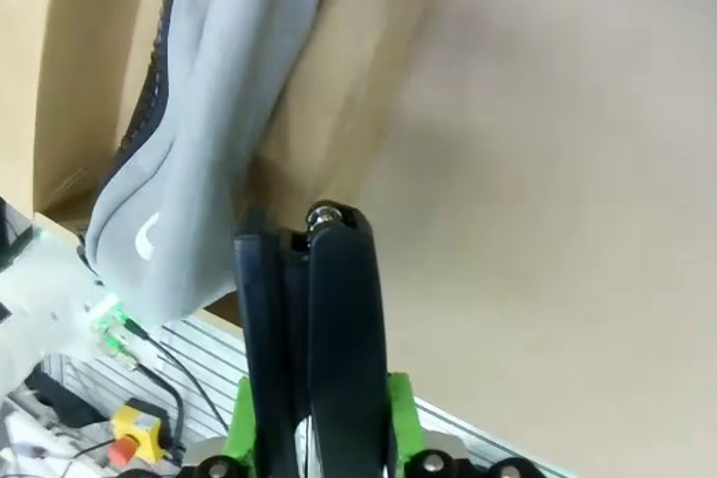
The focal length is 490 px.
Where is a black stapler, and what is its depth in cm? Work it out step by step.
Pixel: (334, 311)
Edges: (253, 390), (386, 377)
Apparent size = sqrt((386 - 253)^2 + (390 - 377)^2) = 134 px
Actual size: about 3.4 cm
Distance = focal length * actual size / apparent size = 490 * 3.4 / 134 = 12.4 cm
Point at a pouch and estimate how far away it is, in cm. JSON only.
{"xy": [216, 120], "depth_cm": 20.2}
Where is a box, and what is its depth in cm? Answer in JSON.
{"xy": [4, 66], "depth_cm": 26.1}
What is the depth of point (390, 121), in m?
0.275
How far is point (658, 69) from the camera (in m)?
0.201
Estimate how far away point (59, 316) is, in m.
0.501
